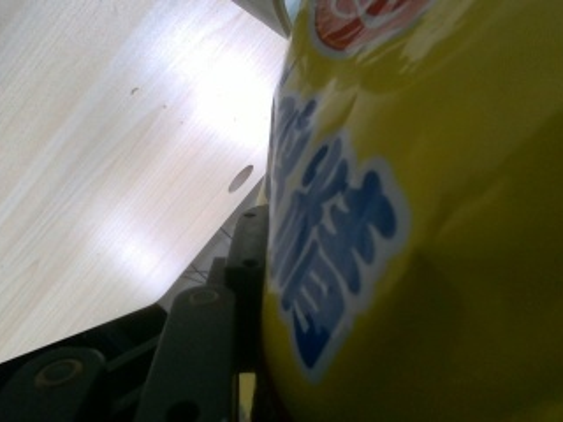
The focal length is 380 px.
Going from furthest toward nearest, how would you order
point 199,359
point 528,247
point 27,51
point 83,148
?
point 83,148, point 27,51, point 199,359, point 528,247

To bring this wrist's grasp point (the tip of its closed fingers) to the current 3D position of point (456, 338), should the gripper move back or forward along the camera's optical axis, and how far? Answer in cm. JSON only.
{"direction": "back", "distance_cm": 5.9}

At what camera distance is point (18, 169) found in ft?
0.739

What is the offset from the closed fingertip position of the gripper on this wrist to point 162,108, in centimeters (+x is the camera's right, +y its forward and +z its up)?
(-9.4, 16.5, 8.1)

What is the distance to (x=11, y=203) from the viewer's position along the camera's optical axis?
0.787 feet

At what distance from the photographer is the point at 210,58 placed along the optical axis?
277mm

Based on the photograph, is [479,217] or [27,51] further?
[27,51]

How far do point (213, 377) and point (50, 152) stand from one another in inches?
8.78

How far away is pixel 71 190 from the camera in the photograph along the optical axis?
0.888ft

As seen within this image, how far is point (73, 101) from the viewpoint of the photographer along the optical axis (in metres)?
0.220

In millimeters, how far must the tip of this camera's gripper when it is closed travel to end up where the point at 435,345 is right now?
61

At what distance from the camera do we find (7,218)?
249 mm

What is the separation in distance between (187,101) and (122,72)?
63 mm

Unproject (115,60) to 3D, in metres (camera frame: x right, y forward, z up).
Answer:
(-0.098, 0.224, 0.089)

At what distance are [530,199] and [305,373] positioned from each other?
4.6 cm

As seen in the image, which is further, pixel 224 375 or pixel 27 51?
pixel 27 51

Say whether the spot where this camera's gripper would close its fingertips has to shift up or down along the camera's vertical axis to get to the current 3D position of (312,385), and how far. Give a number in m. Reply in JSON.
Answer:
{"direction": "down", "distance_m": 0.025}

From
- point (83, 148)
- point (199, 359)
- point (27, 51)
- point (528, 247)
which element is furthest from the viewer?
point (83, 148)

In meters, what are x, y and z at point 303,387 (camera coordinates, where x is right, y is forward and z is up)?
(0.004, 0.069, -0.032)

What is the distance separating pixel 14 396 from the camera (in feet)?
0.205

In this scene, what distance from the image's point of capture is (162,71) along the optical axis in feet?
0.832

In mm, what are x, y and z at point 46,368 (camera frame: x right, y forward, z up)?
(-42, 68, -28)

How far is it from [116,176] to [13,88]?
4.45 inches

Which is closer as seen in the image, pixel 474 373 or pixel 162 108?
pixel 474 373

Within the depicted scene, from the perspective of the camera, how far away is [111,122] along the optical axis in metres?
0.253

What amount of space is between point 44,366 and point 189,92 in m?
0.246
